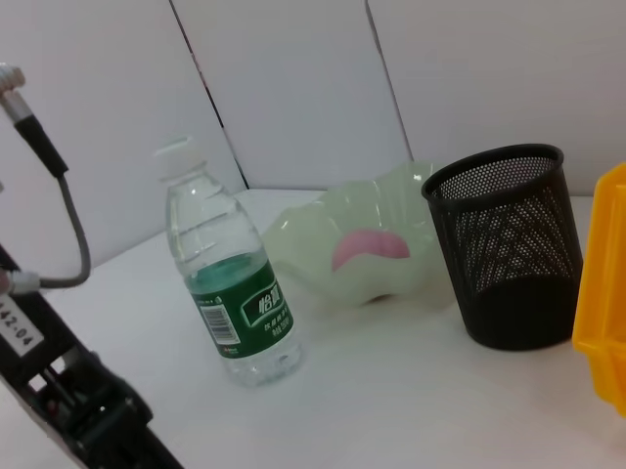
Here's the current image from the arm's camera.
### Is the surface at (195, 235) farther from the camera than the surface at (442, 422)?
Yes

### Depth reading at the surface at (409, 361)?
Roughly 38.9 centimeters

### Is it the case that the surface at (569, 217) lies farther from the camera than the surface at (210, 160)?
No

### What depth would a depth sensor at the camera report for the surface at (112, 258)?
Roughly 89.2 centimeters

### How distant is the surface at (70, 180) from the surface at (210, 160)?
Roughly 21.7 centimeters

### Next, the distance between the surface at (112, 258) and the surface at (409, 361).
Roughly 62.5 centimeters

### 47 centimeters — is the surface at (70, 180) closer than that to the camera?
No

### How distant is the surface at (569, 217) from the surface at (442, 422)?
Roughly 13.8 centimeters

